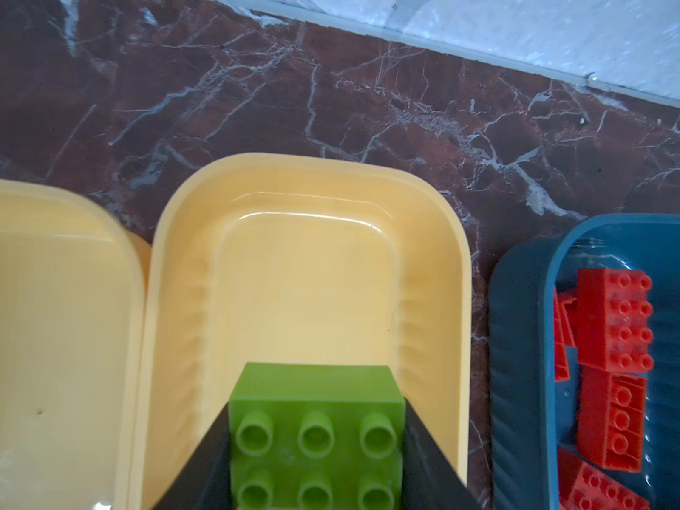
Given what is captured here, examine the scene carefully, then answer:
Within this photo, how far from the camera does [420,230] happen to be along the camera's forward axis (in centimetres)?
18.4

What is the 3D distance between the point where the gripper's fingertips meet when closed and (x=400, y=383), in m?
0.131

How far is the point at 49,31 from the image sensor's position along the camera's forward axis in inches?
7.12

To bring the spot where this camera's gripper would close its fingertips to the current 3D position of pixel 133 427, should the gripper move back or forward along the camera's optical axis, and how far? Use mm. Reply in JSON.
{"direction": "forward", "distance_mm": 29}

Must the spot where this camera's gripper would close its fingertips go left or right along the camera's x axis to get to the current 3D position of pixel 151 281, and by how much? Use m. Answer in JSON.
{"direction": "left", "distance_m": 0.080}

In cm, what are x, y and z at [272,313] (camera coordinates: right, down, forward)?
(-4.8, 3.9, 19.9)

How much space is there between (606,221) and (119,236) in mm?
265

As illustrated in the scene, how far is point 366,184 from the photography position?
0.162 metres

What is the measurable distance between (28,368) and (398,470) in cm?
23.2

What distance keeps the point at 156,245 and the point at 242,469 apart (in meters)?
0.103

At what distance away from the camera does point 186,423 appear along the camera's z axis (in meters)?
0.173

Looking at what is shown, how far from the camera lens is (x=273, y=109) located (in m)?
0.210

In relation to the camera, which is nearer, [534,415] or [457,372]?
[457,372]

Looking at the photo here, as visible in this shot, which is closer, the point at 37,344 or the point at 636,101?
the point at 37,344

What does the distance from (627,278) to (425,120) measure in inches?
6.65

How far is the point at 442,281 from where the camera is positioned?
17.5cm

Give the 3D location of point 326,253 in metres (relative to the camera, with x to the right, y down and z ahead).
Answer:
(-0.011, -0.001, 0.208)

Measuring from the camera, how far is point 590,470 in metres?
0.227

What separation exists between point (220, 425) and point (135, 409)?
0.291ft

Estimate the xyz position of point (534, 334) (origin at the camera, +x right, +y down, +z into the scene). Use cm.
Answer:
(11.6, 4.5, 18.2)

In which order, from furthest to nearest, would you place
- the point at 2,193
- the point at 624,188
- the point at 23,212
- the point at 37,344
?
the point at 624,188
the point at 37,344
the point at 23,212
the point at 2,193

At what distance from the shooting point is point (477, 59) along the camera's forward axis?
24.9 cm

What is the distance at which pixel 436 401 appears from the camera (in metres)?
0.174

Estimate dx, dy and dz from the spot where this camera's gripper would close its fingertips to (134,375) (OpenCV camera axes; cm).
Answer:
(-8.6, 0.2, 3.0)

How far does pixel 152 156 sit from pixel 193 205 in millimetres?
85

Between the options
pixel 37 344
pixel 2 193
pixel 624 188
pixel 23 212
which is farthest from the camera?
pixel 624 188

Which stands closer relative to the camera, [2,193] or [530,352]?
[2,193]
